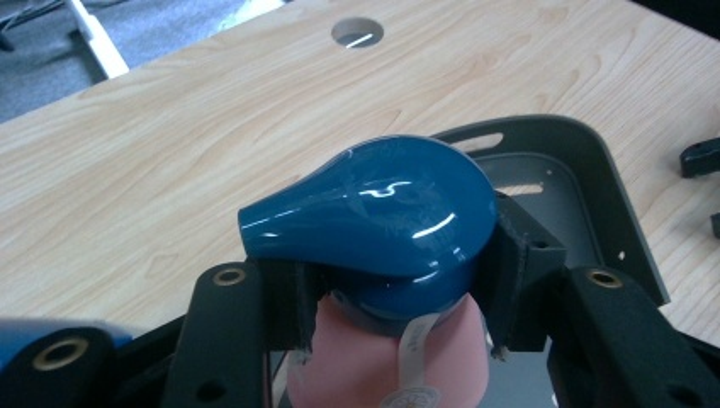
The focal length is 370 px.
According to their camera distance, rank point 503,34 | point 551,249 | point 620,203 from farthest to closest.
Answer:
point 503,34 → point 620,203 → point 551,249

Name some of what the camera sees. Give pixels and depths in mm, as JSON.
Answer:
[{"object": "pink bottle", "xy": [391, 361], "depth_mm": 96}]

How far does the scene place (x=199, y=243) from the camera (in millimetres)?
230

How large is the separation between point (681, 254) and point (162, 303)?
314 millimetres

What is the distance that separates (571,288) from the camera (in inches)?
2.74

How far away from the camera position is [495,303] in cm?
8.6

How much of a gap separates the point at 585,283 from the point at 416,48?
0.999 ft

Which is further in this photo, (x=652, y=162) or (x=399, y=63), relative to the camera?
(x=399, y=63)

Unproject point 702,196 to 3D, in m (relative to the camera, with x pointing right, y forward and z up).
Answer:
(0.233, 0.248, 0.005)

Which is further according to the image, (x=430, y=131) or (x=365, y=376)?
(x=430, y=131)

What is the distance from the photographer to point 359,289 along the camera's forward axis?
0.085 metres

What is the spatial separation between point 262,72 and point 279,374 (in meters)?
0.242

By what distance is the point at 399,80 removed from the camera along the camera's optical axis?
0.308 m

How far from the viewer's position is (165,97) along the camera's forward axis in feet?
0.983

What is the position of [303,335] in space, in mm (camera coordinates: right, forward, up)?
(-12, 82, -29)

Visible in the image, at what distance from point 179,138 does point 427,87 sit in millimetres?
200

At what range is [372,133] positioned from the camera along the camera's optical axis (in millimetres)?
278

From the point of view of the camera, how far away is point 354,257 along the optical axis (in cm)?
7.7
